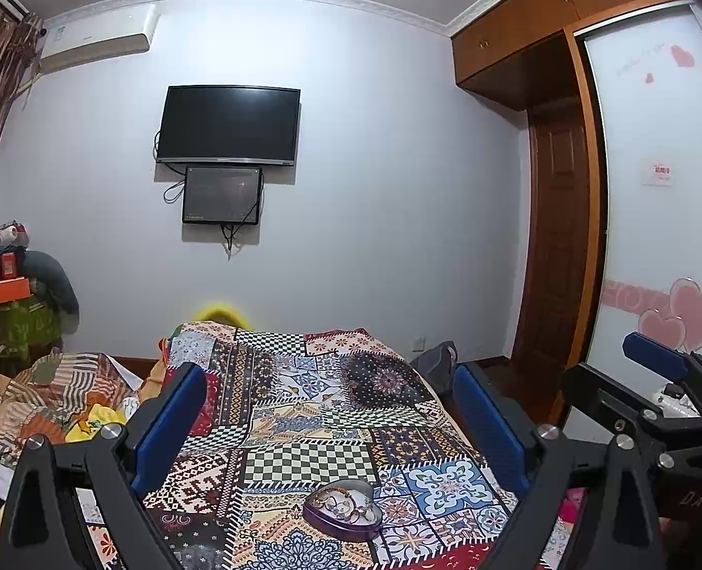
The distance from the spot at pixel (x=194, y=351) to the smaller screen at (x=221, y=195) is 0.91 m.
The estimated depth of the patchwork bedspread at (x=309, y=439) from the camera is 0.50 m.
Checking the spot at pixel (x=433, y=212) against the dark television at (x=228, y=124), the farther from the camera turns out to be the spot at pixel (x=433, y=212).
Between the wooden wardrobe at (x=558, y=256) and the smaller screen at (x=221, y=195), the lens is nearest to the smaller screen.
